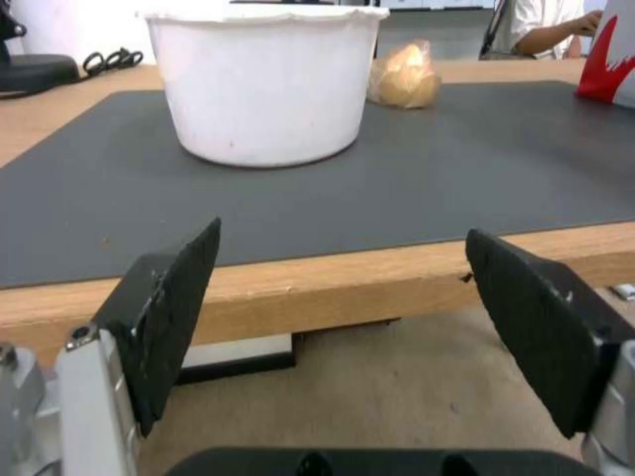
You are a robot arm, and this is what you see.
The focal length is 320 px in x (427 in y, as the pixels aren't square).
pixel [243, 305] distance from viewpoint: 169 millimeters
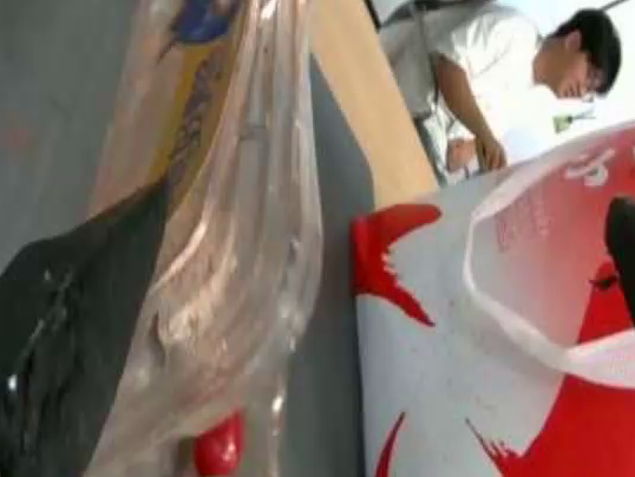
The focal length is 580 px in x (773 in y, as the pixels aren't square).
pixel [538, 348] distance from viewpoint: 288 millimeters
